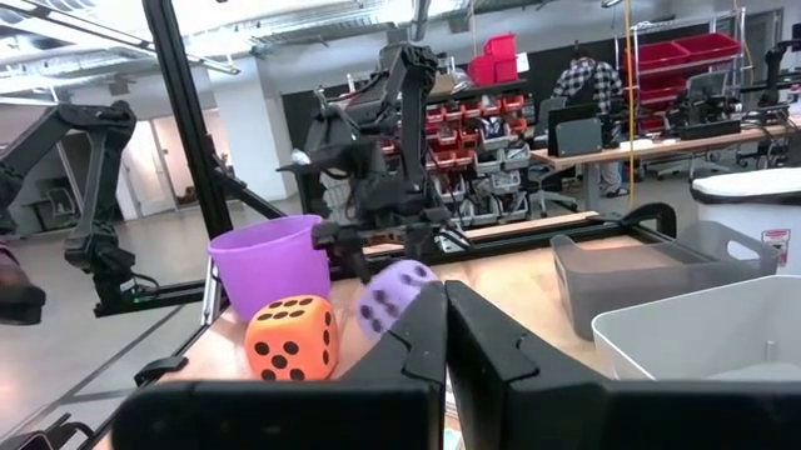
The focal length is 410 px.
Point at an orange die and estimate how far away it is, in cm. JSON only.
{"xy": [293, 335], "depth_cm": 41.8}
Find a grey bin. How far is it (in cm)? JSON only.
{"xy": [621, 276], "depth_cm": 40.9}
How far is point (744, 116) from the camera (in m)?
2.388
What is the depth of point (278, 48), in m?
4.850
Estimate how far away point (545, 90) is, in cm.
436.9
